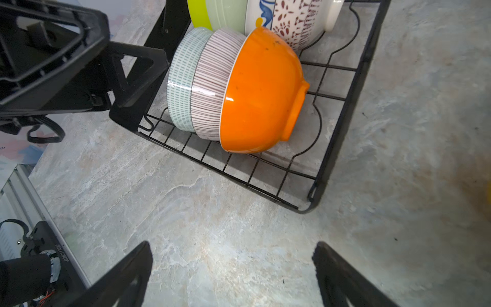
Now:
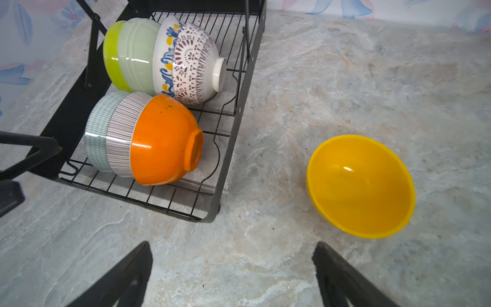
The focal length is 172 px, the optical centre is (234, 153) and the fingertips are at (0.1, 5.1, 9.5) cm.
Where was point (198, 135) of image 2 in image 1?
[305, 92]
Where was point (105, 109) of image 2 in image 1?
[191, 49]
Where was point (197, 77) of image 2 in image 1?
[311, 3]
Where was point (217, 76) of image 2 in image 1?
[339, 4]
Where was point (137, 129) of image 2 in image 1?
[234, 72]
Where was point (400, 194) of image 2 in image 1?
out of view
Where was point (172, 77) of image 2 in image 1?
[275, 4]
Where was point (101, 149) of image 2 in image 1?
[184, 101]
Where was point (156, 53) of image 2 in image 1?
out of view
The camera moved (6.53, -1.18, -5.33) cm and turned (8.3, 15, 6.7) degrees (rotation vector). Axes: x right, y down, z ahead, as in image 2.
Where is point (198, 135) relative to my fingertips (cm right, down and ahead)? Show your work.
In image 1: (305, 92)
Lens distortion: small
With the camera's turn undone = (305, 92) rotated by (-8.3, -15, -6.7) degrees = (249, 117)
Disparity in x = 249 - 198 = 51 px
Pixels from centre = 249 - 234 = 15 px
Depth = (focal length · move right - pixels from centre · move ahead) / disparity = (172 · 6.53 - 15 · (-5.33)) / 51 = (1123.16 - (-79.95)) / 51 = 1203.11 / 51 = 23.6 cm
Right of the camera ≈ -4.9 cm
Down from the camera ≈ -2.2 cm
From the fingertips = (right, down, depth) - fingertips = (-4.9, -2.2, 23.6) - (0.1, 5.1, 9.5) = (-5.0, -7.3, 14.1) cm
Between the fingers? no
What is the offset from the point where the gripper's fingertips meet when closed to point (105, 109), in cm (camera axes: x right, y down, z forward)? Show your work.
In image 1: (191, 49)
Lens distortion: small
With the camera's turn undone = (191, 49) rotated by (-8.3, -15, -6.7) degrees = (133, 80)
Disparity in y = 80 - 109 = -29 px
Pixels from centre = 80 - 153 = -73 px
Depth = (focal length · move down - pixels from centre · move ahead) / disparity = (172 · (-1.18) - (-73) · (-5.33)) / (-29) = (-202.96 - 389.09) / (-29) = -592.05 / (-29) = 20.4 cm
Right of the camera ≈ -15.2 cm
Down from the camera ≈ -4.8 cm
From the fingertips = (right, down, depth) - fingertips = (-15.2, -4.8, 20.4) - (0.1, 5.1, 9.5) = (-15.3, -9.9, 10.9) cm
Between the fingers? no
